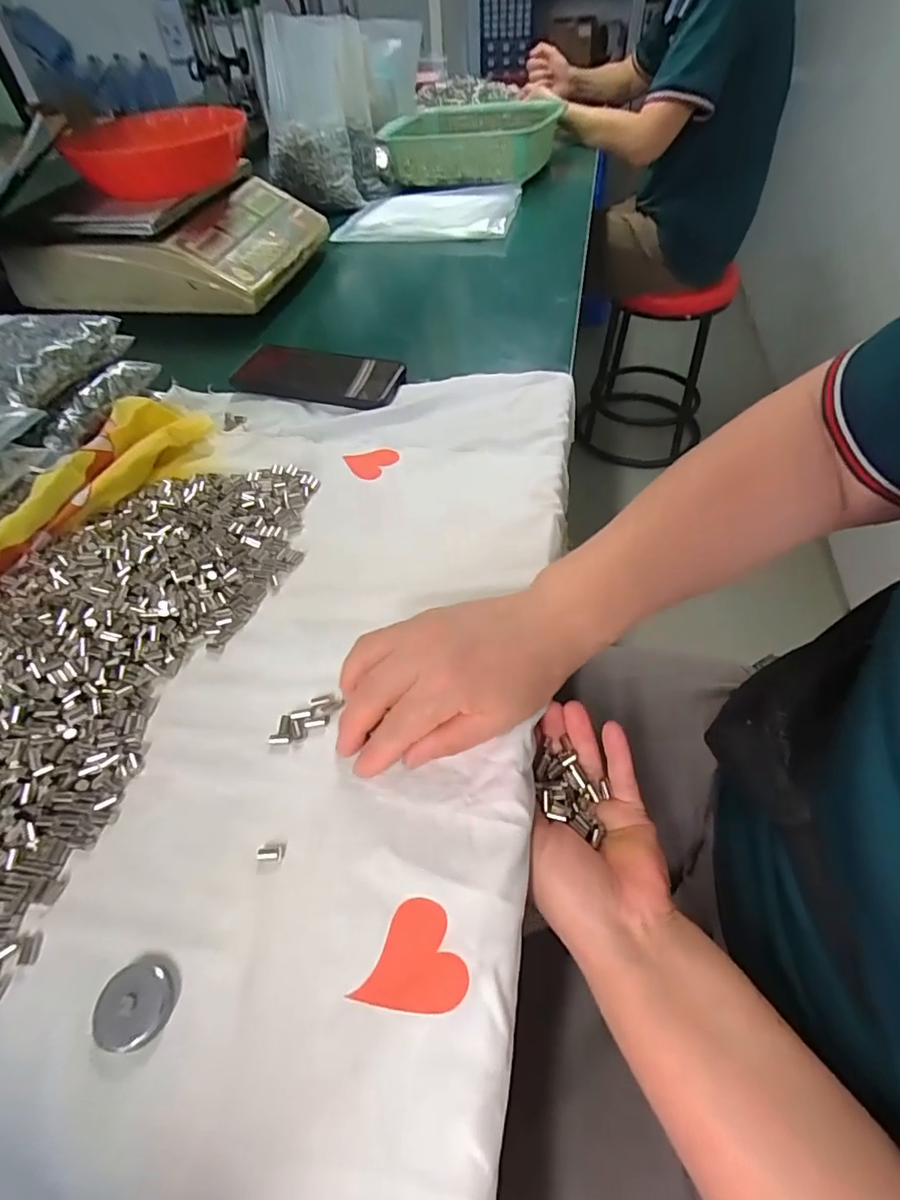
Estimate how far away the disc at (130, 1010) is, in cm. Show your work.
Edges: (166, 956), (105, 1052)
Actual span ≈ 4.7 cm
Span in the image = sqrt((166 - 105)^2 + (1052 - 956)^2) = 114 px
Focal length ≈ 540 px
Distance from the camera = focal length * actual span / span in the image = 540 * 4.7 / 114 = 22.3 cm
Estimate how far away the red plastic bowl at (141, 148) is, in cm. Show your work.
Edges: (60, 154), (247, 120)
Actual span ≈ 22.5 cm
Span in the image = sqrt((247 - 60)^2 + (154 - 120)^2) = 190 px
Distance from the camera = focal length * actual span / span in the image = 540 * 22.5 / 190 = 63.9 cm
